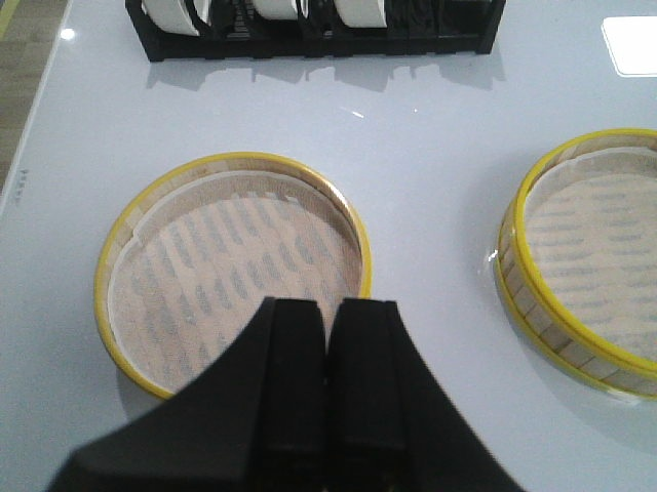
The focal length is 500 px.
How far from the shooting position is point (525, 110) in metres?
0.543

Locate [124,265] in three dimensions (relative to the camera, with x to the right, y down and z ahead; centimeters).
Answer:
(-17.8, 3.7, 44.0)

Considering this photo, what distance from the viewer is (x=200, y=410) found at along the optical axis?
0.243 feet

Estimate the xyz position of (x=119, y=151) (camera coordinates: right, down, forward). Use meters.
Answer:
(-0.224, -0.077, 0.540)

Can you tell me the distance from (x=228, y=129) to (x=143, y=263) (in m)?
0.180

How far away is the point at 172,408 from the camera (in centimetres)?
7.4

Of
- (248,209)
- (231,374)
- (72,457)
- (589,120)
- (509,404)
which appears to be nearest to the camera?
(72,457)

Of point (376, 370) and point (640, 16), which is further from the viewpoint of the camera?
point (640, 16)

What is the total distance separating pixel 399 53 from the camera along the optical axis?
587 millimetres

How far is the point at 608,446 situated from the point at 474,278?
0.521 feet

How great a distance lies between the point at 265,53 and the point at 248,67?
0.025 meters

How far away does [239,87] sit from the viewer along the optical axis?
1.895 ft

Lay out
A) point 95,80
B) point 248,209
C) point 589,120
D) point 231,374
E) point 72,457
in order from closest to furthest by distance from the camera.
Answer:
1. point 72,457
2. point 231,374
3. point 248,209
4. point 589,120
5. point 95,80

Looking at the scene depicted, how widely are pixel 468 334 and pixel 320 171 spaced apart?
216 millimetres

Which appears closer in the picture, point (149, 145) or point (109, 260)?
point (109, 260)

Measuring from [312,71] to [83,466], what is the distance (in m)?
0.563

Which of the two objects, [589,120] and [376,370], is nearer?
[376,370]

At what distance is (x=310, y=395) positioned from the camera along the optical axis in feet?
0.268

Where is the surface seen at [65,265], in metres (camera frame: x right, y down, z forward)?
(-0.249, 0.040, 0.479)

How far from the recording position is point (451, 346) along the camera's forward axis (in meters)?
0.422

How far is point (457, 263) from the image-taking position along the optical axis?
1.507ft

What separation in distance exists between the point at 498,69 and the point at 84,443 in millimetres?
547

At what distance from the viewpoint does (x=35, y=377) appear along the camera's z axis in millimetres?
427
